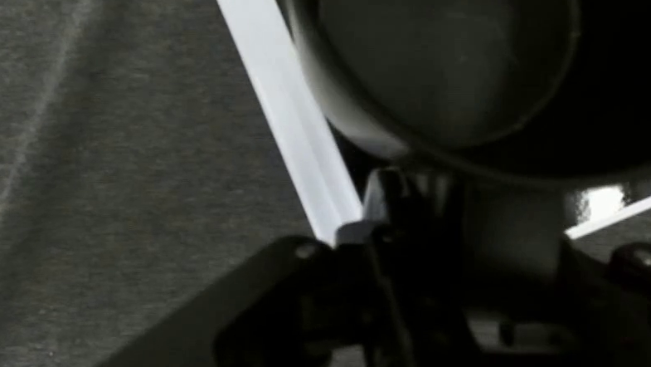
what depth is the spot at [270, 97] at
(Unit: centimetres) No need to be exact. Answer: About 20 cm
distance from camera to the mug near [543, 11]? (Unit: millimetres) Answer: About 156 mm
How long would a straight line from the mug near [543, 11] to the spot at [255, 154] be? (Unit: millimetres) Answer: About 106 mm
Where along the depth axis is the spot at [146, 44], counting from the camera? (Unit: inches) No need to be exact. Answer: About 8 in
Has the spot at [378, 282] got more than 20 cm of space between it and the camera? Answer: Nope
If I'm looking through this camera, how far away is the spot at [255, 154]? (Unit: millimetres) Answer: About 214 mm
